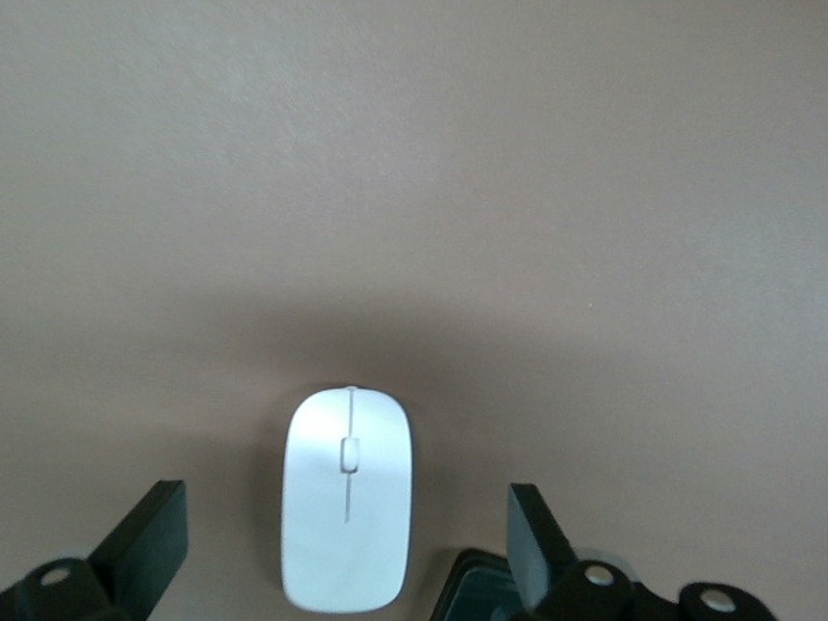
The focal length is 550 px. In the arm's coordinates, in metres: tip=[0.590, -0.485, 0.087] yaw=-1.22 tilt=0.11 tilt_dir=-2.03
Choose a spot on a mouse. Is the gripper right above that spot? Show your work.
Mouse: pixel (347, 453)
Spot straight below the gripper: (345, 393)
Gap right in the image ≈ -0.001 m
Gap up in the image ≈ -0.025 m
Image right, in the arm's axes = (cos(yaw), sin(yaw)) = (cos(-1.22), sin(-1.22)) = (0.344, -0.939)
Image up, in the arm's axes = (-sin(yaw), cos(yaw)) = (0.939, 0.344)
Move = gap right × image right + gap up × image up = -0.001 × (0.344, -0.939) + (-0.025) × (0.939, 0.344) = (-0.024, -0.008) m
Target = tip + move = (0.590, -0.485) + (-0.024, -0.008) = (0.566, -0.493) m
Length of the move = √((-0.024)² + (-0.008)²) = 0.025 m
Lined up (within 0.02 m)? 0.025 ≥ 0.02, so no
